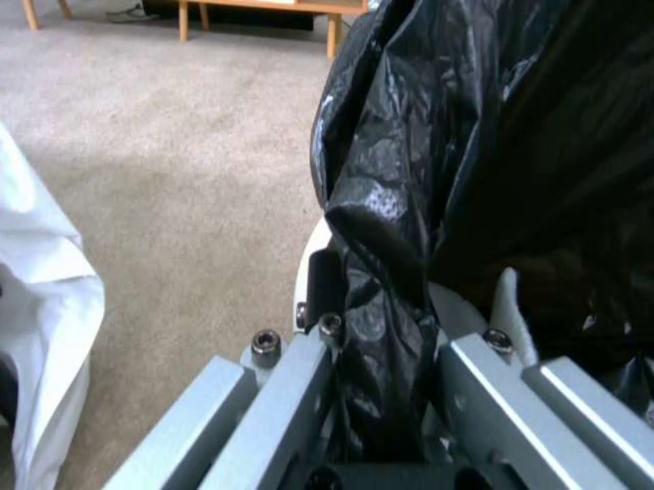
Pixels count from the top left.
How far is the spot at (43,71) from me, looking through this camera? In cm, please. 120.5 cm
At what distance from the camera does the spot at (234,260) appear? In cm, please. 65.6 cm
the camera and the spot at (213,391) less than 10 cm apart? Yes
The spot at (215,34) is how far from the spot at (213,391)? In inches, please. 69.6 in
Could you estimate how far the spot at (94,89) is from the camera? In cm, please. 113.7 cm
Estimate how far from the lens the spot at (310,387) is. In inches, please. 3.4 in
